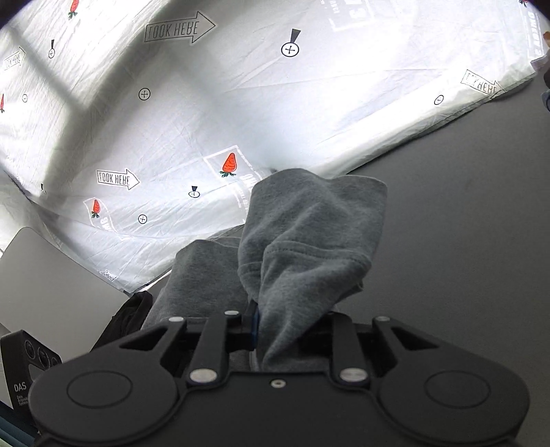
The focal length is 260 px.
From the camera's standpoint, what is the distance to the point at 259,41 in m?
0.319

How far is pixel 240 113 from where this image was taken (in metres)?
0.413

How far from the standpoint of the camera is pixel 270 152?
0.477 meters

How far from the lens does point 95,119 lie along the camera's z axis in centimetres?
42.3

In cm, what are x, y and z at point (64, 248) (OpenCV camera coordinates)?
(-81.7, 3.8, 70.1)

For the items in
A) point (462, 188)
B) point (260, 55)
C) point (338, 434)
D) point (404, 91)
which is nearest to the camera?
point (338, 434)

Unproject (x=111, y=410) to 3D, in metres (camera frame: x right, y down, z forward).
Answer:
(-0.037, 0.037, 0.037)

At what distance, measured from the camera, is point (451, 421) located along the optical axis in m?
0.034

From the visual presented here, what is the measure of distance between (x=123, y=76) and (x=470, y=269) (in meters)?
0.653

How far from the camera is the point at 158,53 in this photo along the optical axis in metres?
0.337

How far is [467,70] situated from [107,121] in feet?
2.514

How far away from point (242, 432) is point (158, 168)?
22.74 inches

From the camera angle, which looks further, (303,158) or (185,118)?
(303,158)

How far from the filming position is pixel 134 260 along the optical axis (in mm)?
754

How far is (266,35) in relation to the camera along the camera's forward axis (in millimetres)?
311

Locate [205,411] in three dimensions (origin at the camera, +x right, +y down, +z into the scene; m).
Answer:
(-0.016, 0.037, 0.043)

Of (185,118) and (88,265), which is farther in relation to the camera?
(88,265)

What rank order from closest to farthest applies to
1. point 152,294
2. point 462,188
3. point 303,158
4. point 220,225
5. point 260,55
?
point 462,188, point 260,55, point 303,158, point 220,225, point 152,294

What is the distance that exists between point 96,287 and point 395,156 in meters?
1.010

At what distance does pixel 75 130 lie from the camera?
0.436 meters

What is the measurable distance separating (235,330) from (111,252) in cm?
85.5

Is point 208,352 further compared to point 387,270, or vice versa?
point 387,270

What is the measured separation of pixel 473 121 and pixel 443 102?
7.4 centimetres
